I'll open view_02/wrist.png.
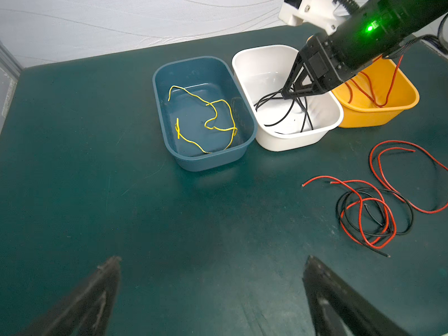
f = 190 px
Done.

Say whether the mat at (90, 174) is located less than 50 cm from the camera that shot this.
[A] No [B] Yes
[B]
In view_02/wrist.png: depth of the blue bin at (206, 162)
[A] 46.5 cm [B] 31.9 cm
[B]
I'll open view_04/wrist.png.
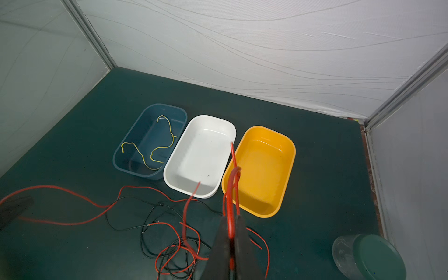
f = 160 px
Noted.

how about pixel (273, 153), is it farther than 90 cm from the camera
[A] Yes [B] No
[B]
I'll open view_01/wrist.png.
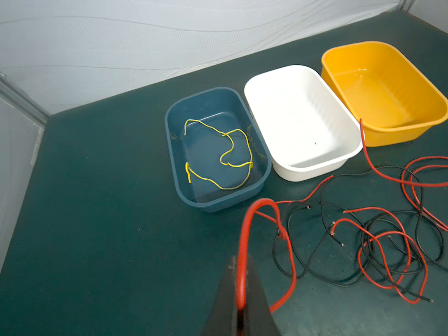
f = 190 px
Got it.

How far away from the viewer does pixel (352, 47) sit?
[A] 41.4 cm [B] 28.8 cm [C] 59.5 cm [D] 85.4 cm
[A]
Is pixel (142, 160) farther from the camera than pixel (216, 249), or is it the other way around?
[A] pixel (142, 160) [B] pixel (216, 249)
[A]
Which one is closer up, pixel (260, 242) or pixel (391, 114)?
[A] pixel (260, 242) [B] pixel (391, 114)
[A]
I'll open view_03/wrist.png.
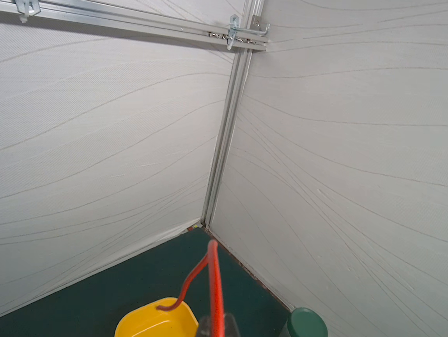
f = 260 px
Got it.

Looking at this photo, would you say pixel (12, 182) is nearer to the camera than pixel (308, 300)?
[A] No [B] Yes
[B]
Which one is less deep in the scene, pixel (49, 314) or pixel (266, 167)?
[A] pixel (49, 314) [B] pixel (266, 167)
[A]
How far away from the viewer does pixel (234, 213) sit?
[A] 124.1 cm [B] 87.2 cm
[B]
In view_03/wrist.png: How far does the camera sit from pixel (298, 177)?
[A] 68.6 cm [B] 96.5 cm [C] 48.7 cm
[A]
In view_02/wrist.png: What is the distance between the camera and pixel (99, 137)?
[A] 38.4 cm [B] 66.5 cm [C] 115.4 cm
[A]
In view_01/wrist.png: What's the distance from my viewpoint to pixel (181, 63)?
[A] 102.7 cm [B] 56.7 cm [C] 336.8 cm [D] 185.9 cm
[B]
